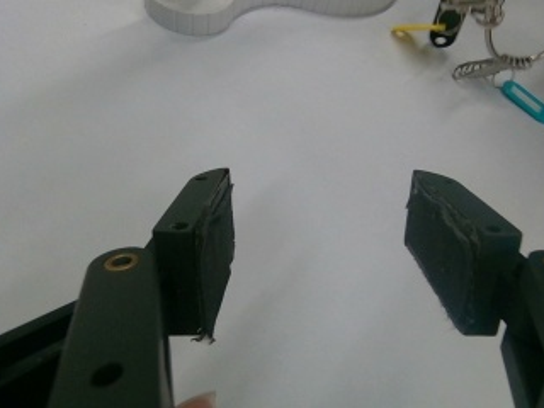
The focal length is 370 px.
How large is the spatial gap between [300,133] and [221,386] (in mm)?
141

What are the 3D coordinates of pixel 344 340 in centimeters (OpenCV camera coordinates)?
(3.3, 6.1, 16.3)

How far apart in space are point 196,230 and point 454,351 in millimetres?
152

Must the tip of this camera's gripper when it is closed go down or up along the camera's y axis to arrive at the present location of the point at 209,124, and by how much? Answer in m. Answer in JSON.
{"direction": "up", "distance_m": 0.040}

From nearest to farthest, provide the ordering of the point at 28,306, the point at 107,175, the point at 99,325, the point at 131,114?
the point at 99,325 → the point at 28,306 → the point at 107,175 → the point at 131,114

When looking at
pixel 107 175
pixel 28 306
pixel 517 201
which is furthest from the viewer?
pixel 517 201

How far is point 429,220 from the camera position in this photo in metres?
0.094

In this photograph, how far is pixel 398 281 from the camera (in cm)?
18.3

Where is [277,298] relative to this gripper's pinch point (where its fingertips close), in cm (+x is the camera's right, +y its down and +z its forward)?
(-0.9, 4.7, 6.1)

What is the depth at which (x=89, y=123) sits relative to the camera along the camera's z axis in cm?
19.7

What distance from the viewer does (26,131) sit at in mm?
188

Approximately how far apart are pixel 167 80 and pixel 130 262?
17.0 centimetres

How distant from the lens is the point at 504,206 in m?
0.223

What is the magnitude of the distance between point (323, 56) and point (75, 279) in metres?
0.208

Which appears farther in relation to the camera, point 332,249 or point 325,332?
point 332,249

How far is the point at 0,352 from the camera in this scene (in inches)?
2.63

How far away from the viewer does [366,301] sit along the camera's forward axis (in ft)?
0.572

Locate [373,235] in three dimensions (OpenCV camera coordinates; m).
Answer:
(0.054, 0.017, 0.194)

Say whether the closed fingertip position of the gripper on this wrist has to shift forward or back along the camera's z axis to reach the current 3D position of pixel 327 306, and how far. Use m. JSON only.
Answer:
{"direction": "forward", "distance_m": 0.062}

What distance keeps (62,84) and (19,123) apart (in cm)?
3.2

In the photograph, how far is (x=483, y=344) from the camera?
174 millimetres

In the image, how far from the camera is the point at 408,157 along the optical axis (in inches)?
8.97

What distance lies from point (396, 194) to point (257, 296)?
0.102 m

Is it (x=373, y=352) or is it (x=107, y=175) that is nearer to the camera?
(x=373, y=352)

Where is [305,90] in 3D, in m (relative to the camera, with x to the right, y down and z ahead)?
(0.022, -0.074, 0.240)

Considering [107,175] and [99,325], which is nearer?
[99,325]

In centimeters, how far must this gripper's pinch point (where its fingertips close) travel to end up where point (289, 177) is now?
9.6
